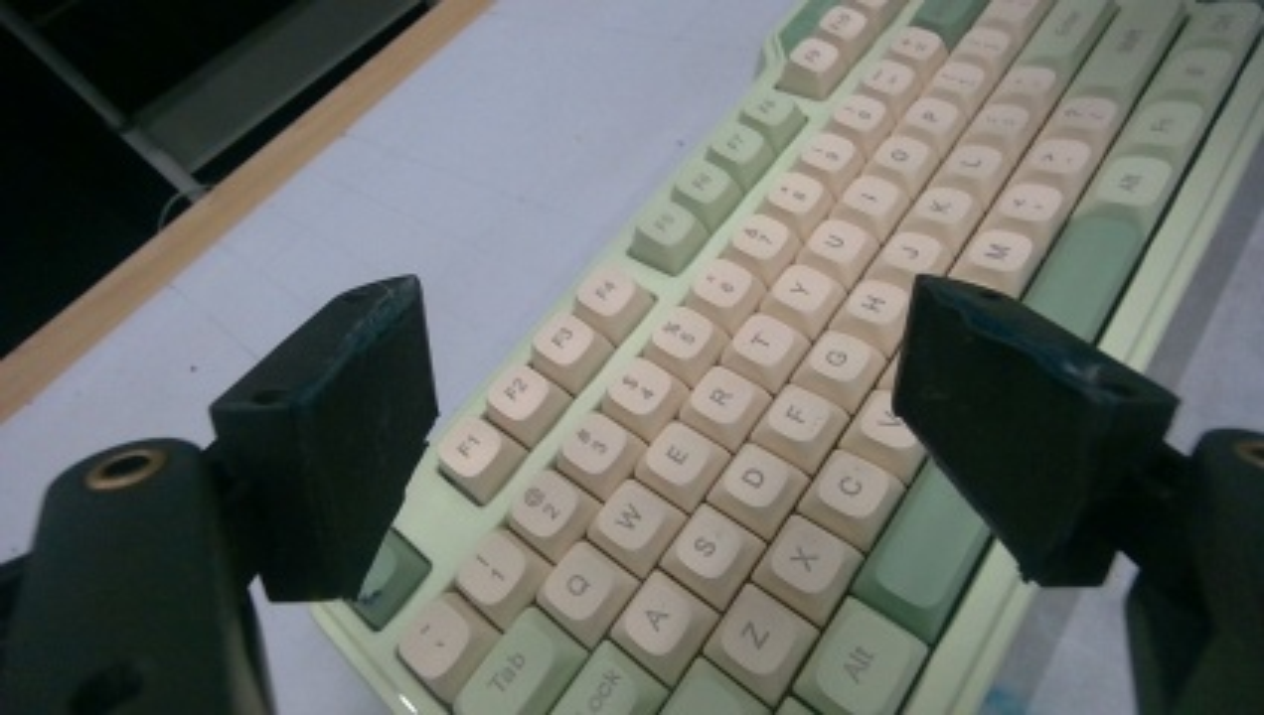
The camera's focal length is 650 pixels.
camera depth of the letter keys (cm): 16
